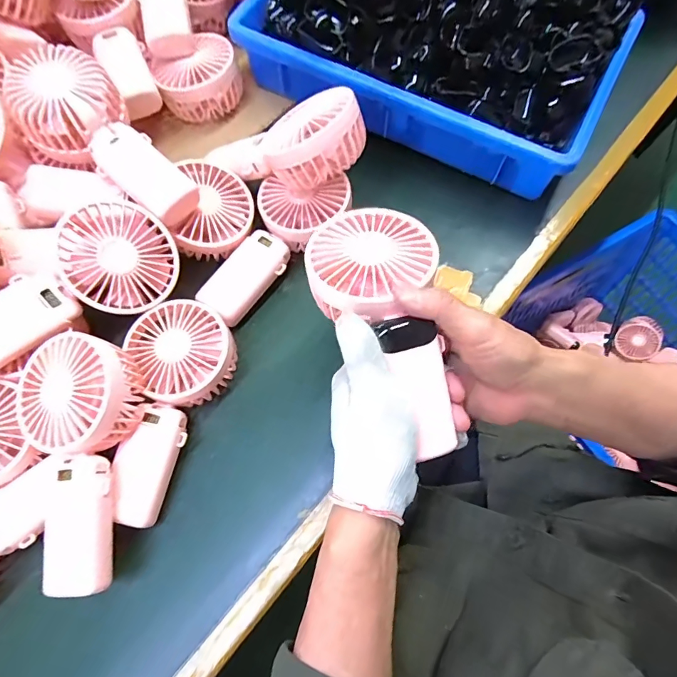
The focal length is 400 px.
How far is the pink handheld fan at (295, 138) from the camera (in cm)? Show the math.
Endpoints: (217, 166), (353, 91)
Physical span ≈ 14.0 cm
Apparent span = √((353 - 217)² + (166 - 91)²) = 155 px
Distance from the camera = focal length × physical span / apparent span = 400 × 14.0 / 155 = 36.1 cm
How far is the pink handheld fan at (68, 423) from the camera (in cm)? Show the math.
Endpoints: (81, 332), (81, 597)
Physical span ≈ 19.4 cm
Apparent span = 597 - 332 = 265 px
Distance from the camera = focal length × physical span / apparent span = 400 × 19.4 / 265 = 29.3 cm
